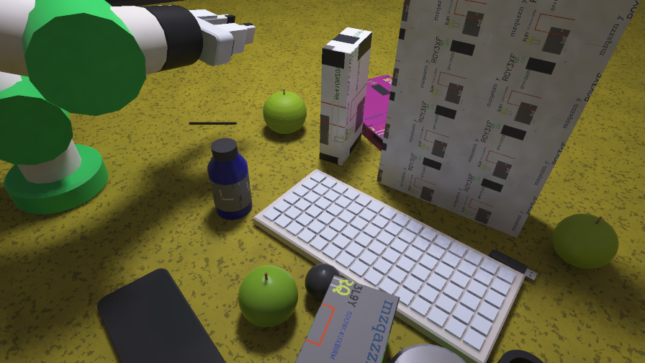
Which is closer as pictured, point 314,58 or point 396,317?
point 396,317

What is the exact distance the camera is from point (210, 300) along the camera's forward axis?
0.42 meters

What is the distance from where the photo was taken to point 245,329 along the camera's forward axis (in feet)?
1.30

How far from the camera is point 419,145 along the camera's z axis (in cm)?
50.1

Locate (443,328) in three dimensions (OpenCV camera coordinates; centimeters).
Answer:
(11.9, 14.5, 38.7)

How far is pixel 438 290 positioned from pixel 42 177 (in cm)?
50.1

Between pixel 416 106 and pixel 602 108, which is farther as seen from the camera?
pixel 602 108

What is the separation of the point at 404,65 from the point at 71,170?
1.466 ft

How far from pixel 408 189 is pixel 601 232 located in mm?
226

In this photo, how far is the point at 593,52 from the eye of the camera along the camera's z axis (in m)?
0.35

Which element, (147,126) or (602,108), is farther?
(602,108)

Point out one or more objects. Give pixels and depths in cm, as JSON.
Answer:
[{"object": "ball", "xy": [319, 280], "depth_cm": 39.8}, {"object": "keyboard", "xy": [398, 261], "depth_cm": 44.4}, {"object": "USB stick", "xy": [513, 264], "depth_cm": 45.4}]

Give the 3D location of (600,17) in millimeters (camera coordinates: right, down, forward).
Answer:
(236, -139, 333)

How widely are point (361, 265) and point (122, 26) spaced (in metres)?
0.33

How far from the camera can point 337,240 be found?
46.6 cm

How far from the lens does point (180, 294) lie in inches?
16.34

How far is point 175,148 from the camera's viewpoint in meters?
0.63

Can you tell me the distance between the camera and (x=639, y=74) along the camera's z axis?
0.88 m
